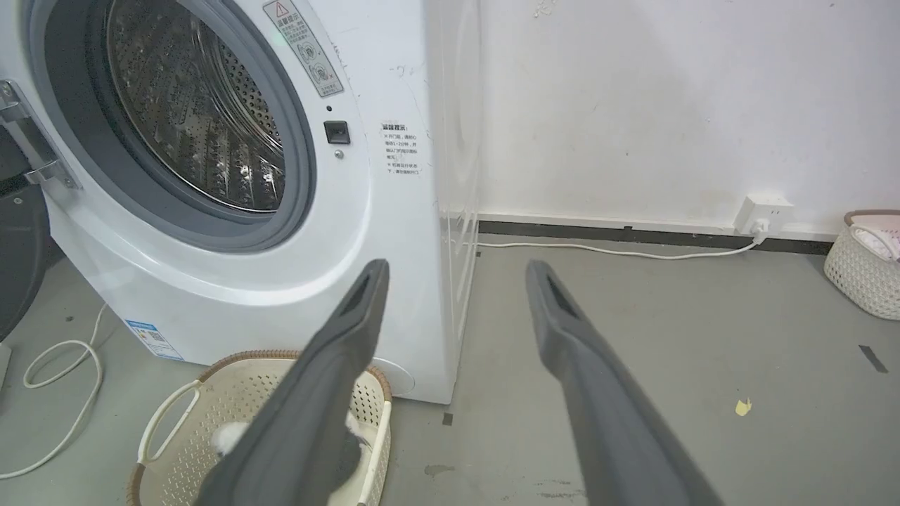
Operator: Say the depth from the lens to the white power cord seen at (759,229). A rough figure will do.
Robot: ~80 cm
